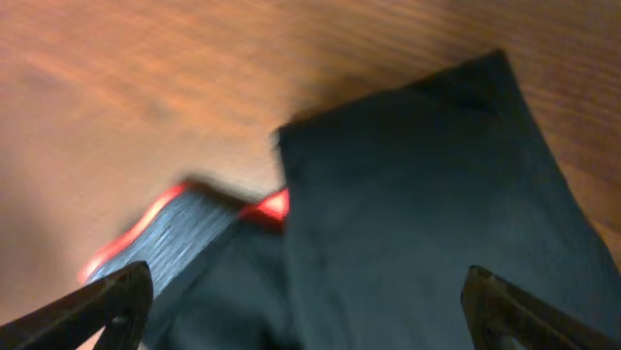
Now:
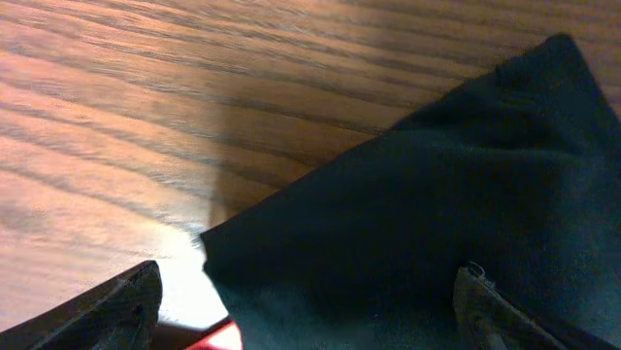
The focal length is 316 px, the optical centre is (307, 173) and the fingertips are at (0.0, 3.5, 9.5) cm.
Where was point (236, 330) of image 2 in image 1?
[286, 193]
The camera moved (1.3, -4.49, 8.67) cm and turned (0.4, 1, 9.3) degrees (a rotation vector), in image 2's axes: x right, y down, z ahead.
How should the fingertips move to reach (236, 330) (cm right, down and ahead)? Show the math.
Match in image 1: (286, 193)
Lens distortion: small
With the camera's turn undone = (286, 193) rotated by (-0.4, -1, -9.3) degrees = (284, 199)
Parallax in y = 199 − 330 = -131 px
Pixels from centre = 199 − 173 = 26 px
Depth = (focal length × move down − pixels from centre × move ahead) / parallax = (316 × (-4.49) − 26 × 8.67) / (-131) = (-1418.84 − 225.42) / (-131) = -1644.26 / (-131) = 12.6 cm
Right of the camera = (x − centre x) × depth / focal length = (236 − 307) × 12.6 / 316 = -2.8 cm
Down from the camera = (y − centre y) × depth / focal length = (330 − 173) × 12.6 / 316 = 6.3 cm
From the fingertips = (right, down, depth) − fingertips = (-2.8, 6.3, 12.6) − (0.0, 3.5, 9.5) = (-2.8, 2.8, 3.1) cm
Would the fingertips close on that exact spot? no
